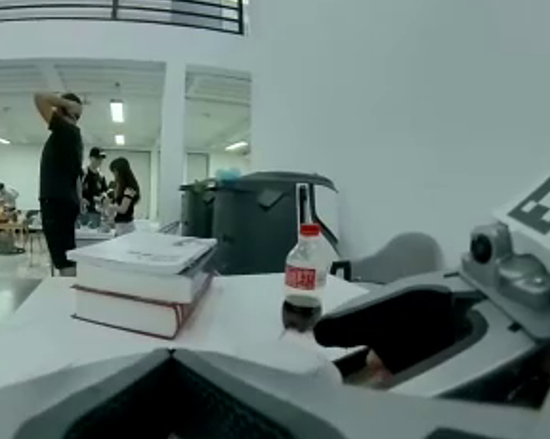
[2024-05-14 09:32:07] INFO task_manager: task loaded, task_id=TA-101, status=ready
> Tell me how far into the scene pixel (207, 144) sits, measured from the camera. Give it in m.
About 5.82 metres.
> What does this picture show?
It shows a white table with stacked books and a bottle of dark drink, seen past parts of the gripper, with bins and people in the background.
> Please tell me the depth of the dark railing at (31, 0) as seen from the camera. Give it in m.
About 1.88 metres.
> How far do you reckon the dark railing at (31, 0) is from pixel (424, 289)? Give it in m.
About 4.01 metres.
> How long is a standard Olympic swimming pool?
A standard Olympic swimming pool is 50 metres long.
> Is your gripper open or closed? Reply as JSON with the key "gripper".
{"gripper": "open"}
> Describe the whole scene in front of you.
A white table holds a stack of thick books with papers on top and a red-capped bottle partly filled with dark liquid. Behind it are large dark bins and a grey chair back against a plain pale wall. On the left, several people are in a bright room, one standing with an arm raised to their head, and a dark railing runs along the top.
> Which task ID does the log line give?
TA-101
